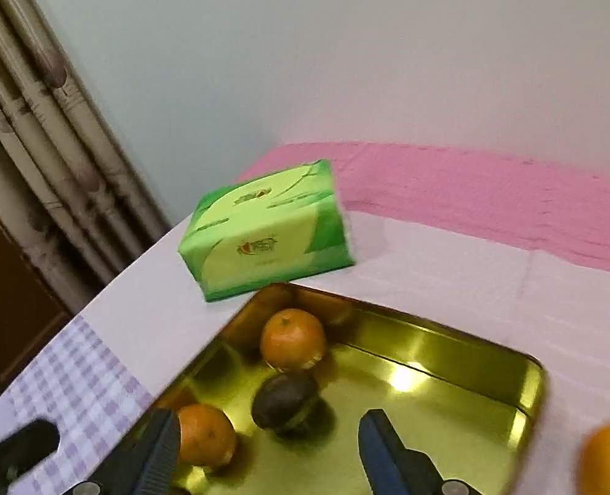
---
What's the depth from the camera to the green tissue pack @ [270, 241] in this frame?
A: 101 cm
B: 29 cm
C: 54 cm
B: 29 cm
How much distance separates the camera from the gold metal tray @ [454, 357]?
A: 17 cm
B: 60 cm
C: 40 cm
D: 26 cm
A: 17 cm
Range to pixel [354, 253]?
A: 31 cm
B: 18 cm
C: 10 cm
A: 31 cm
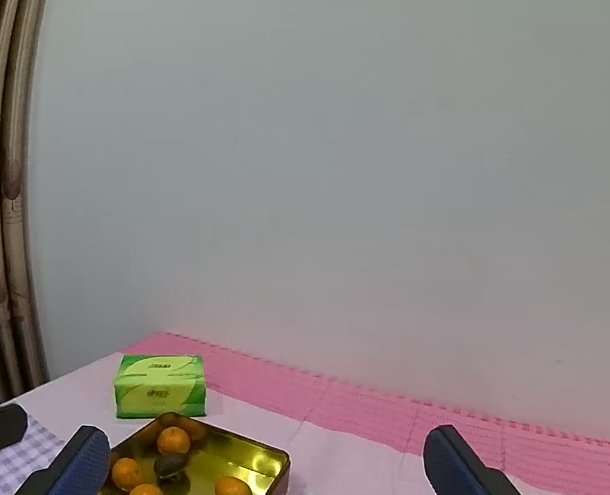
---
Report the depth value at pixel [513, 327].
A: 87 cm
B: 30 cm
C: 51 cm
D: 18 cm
C: 51 cm
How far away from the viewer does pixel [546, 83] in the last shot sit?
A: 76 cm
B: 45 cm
B: 45 cm
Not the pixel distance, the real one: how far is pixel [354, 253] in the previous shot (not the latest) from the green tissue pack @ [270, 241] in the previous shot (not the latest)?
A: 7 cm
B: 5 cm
A: 7 cm
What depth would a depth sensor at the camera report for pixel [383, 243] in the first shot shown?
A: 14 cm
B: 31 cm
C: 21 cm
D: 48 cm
B: 31 cm
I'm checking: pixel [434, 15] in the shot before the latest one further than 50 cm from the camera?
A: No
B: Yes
A: No
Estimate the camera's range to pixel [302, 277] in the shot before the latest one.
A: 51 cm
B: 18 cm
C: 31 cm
C: 31 cm
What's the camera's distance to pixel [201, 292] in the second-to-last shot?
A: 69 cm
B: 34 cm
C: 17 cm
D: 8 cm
B: 34 cm
